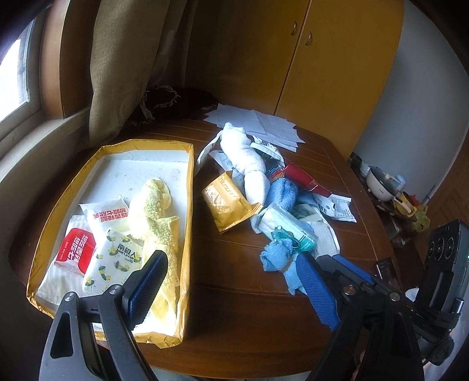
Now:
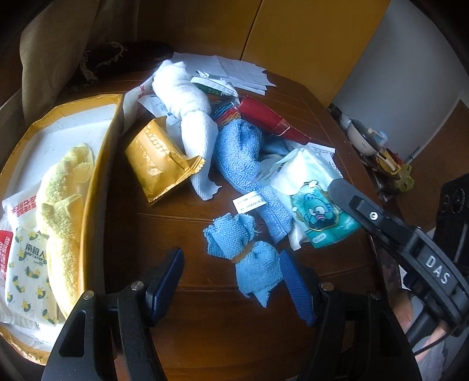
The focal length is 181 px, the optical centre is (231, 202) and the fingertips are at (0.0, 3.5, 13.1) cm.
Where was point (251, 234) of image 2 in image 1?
[290, 250]
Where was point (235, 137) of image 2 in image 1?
[280, 191]
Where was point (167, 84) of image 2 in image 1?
[234, 146]
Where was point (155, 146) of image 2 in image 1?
[228, 192]
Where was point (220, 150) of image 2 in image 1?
[269, 200]
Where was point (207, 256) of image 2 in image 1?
[260, 271]
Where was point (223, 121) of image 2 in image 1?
[272, 178]
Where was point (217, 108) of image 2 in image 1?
[268, 169]
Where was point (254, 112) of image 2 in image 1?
[294, 173]
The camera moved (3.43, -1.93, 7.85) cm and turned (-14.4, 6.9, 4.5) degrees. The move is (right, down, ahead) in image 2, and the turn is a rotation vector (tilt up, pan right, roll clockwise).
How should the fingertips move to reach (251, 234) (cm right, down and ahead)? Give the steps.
Match in image 1: (290, 250)
Lens distortion: too large to triangulate
Estimated depth: about 14.0 cm
Right of the camera = (x - centre x) * depth / focal length = (251 - 231) * 14.0 / 181 = 1.5 cm
Down from the camera = (y - centre y) * depth / focal length = (234 - 202) * 14.0 / 181 = 2.5 cm
From the fingertips = (right, down, depth) - fingertips = (1.5, 2.5, 14.0) - (0.0, 3.5, 13.1) = (1.5, -1.0, 0.9) cm
Is that point where the fingertips would close? maybe
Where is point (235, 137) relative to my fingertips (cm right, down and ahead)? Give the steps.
Match in image 1: (280, 191)
Lens distortion: too large to triangulate
Estimated depth: about 17.2 cm
Right of the camera: about 0.4 cm
Down from the camera: about -6.5 cm
From the fingertips = (right, down, depth) - fingertips = (0.4, -6.5, 17.2) - (0.0, 3.5, 13.1) = (0.4, -10.0, 4.1) cm
Is that point where the fingertips would close? no
